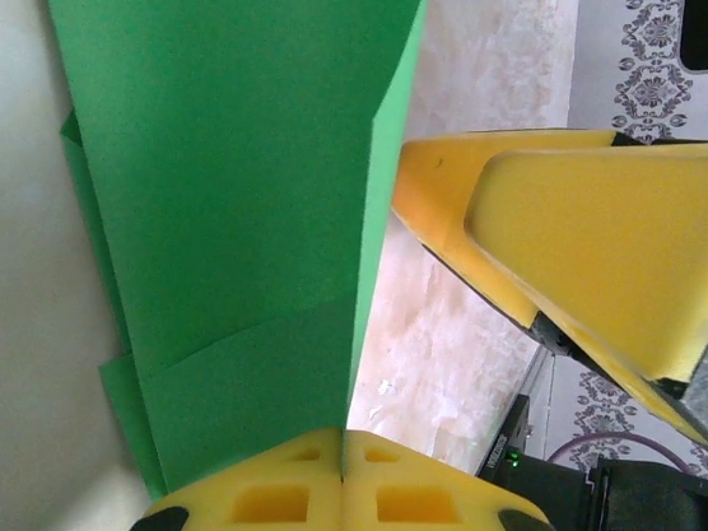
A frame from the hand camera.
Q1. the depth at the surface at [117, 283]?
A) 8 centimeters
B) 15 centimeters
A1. A

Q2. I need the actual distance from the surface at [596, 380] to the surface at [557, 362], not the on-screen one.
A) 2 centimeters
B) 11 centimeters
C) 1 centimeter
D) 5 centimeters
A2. D

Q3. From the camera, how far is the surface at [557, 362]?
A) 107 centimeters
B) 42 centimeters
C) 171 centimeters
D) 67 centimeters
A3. D

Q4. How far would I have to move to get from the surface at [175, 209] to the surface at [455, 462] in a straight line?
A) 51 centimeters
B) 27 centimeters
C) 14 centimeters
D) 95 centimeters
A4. B

